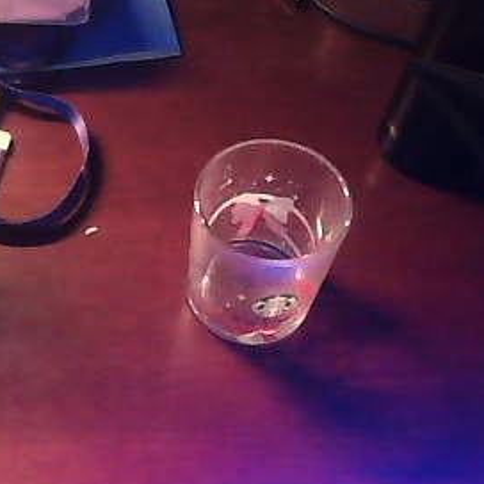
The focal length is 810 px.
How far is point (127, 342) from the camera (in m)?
0.462
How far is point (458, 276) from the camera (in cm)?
49.1
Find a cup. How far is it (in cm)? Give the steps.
Location: (273, 207)
Opposite edges: (212, 330), (300, 146)
Size in pixels = √((300 - 212)² + (330 - 146)²) = 204 px
Physical size ≈ 11.3 cm
Distance from the camera = focal length × physical size / size in pixels = 810 × 11.3 / 204 = 44.9 cm
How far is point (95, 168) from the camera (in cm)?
52.2
